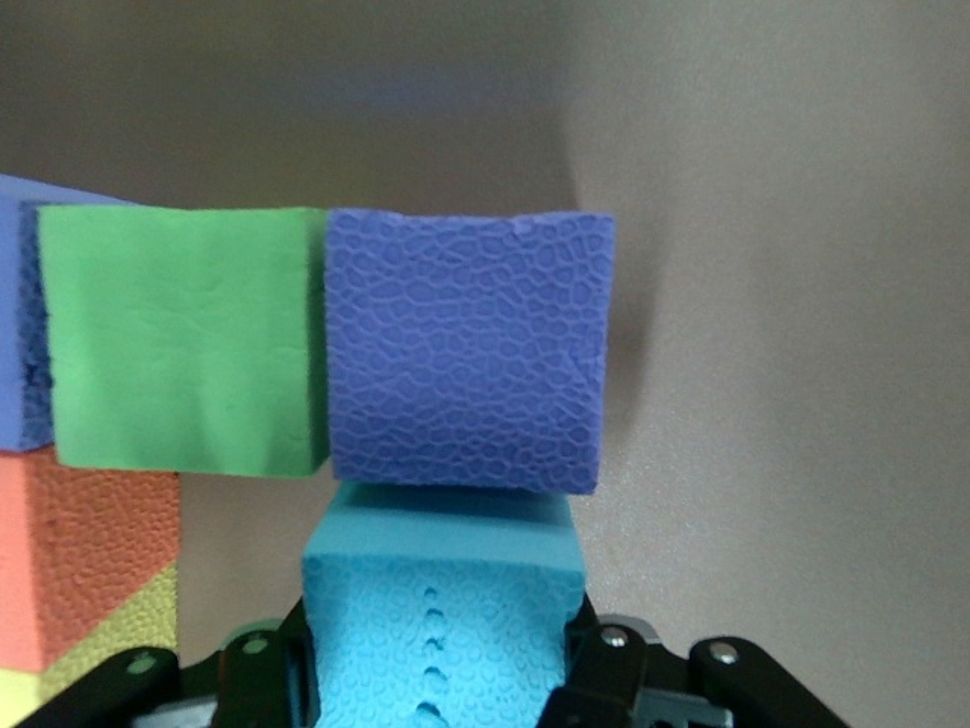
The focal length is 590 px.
**Question:** Estimate the camera's range to the green block near (x=182, y=342). Report lengths in centimetres. Answer in JSON.
**Answer:** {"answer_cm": 12.4}

**Question:** the purple block near (x=469, y=348), width
Report lengths in centimetres. Answer in JSON.
**Answer:** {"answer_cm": 5.7}

**Question:** Could you check which is nearer to the camera, the orange block near (x=78, y=554) or the light blue block near (x=440, y=615)? Answer in JSON.
**Answer:** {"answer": "light blue block"}

**Question:** What's the as-the-crow-flies distance from the purple block near (x=469, y=348) to the green block near (x=182, y=342) in centimetres? Answer in JSON.
**Answer:** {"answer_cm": 6.1}

